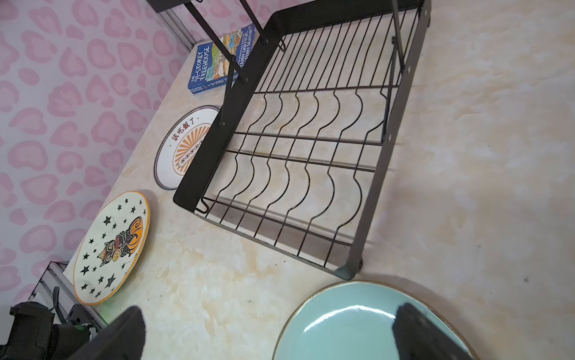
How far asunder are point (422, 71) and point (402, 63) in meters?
0.09

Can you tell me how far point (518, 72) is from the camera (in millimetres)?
328

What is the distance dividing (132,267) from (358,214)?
1.319 ft

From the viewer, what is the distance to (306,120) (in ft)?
1.43

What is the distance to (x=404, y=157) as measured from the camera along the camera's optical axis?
0.34 m

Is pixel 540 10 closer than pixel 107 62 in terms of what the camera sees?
Yes

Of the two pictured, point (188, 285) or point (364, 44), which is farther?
point (364, 44)

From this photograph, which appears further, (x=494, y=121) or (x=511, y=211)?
(x=494, y=121)

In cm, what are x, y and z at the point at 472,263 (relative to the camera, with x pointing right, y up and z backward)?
(17.8, -7.5, -26.5)

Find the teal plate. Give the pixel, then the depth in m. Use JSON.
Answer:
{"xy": [337, 339], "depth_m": 0.276}

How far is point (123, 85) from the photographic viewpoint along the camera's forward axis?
702mm

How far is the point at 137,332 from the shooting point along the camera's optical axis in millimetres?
88

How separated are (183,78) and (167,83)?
0.13m

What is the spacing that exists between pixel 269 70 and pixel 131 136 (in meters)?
0.50

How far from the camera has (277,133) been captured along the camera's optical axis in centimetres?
45.4

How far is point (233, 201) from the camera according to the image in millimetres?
401

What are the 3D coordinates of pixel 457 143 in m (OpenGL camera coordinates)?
(0.200, 0.041, -0.320)

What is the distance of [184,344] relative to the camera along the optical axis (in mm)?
356
